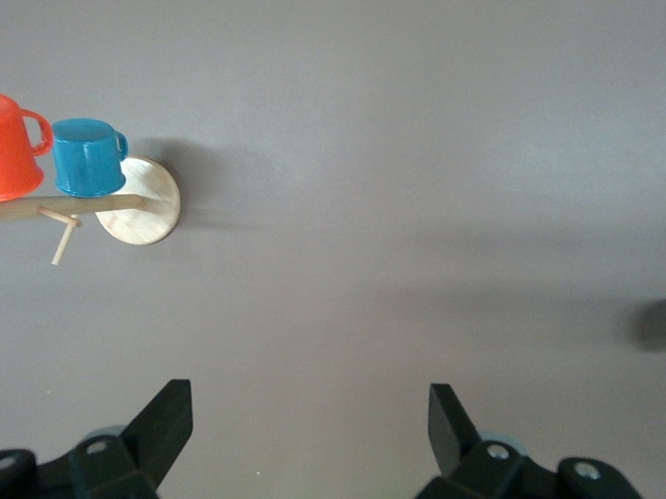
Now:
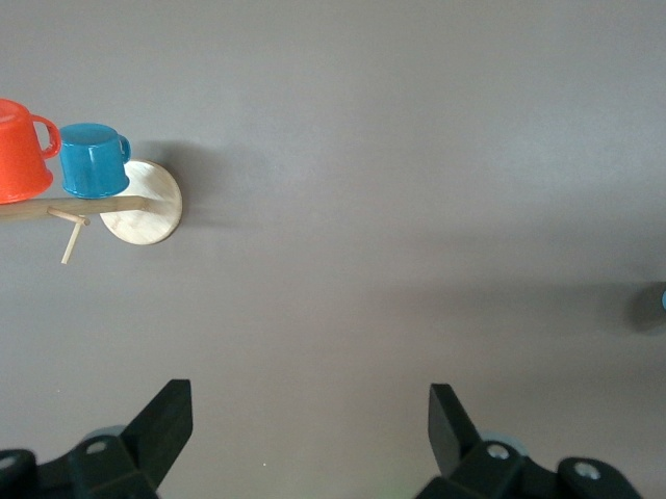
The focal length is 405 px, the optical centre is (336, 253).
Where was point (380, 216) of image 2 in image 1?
[384, 222]
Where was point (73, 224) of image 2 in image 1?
[64, 225]
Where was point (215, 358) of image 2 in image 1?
[211, 362]
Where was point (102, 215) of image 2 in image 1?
[97, 214]
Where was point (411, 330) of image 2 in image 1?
[413, 339]
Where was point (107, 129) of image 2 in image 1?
[104, 125]
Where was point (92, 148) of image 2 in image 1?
[87, 145]
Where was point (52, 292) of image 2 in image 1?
[44, 291]
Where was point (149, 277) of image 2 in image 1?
[144, 278]
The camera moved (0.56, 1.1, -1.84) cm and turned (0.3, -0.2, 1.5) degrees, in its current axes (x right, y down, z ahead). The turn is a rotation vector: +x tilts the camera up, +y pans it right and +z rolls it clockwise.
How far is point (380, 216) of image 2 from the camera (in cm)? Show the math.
In image 1: (384, 222)
Lens distortion: small
With the camera's turn undone = (384, 222) rotated by (-0.3, 0.2, -1.5) degrees = (385, 223)
Disparity in y = 223 - 216 = 7 px, too small to triangulate
Estimated depth ≈ 60.7 cm
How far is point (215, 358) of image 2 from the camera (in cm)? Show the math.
In image 1: (211, 362)
Lens distortion: small
With the camera's turn undone = (211, 362) rotated by (-0.3, 0.2, -1.5) degrees = (215, 367)
Disparity in y = 367 - 358 = 9 px, too small to triangulate
Estimated depth ≈ 65.7 cm
